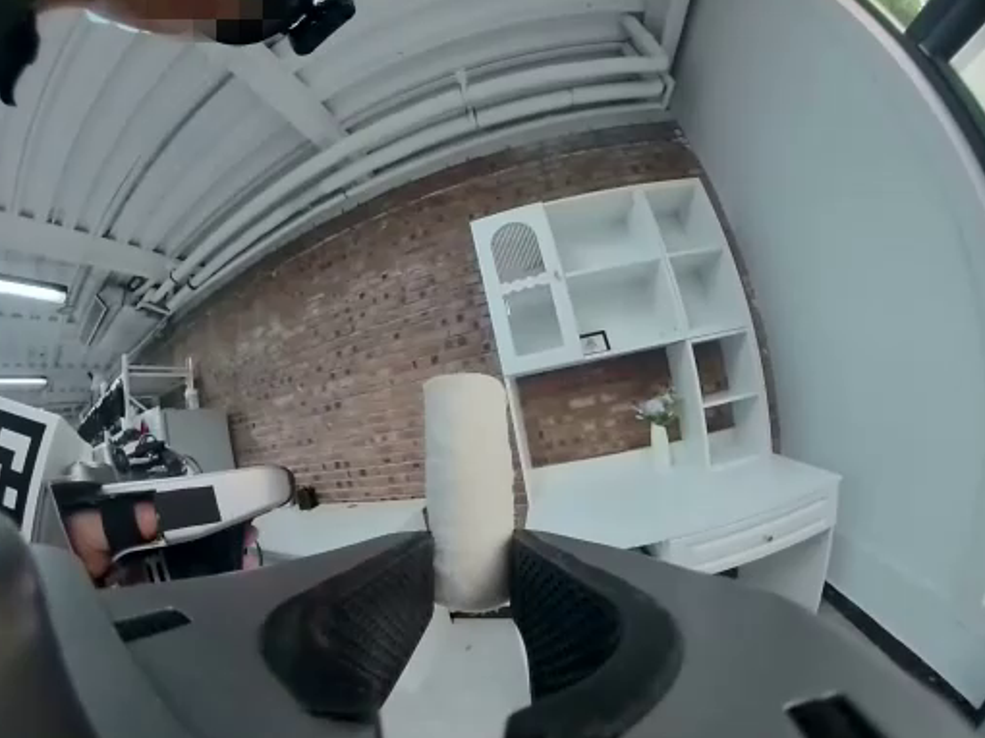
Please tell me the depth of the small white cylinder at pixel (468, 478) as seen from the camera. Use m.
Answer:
0.103
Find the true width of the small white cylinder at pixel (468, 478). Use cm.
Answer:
3.3
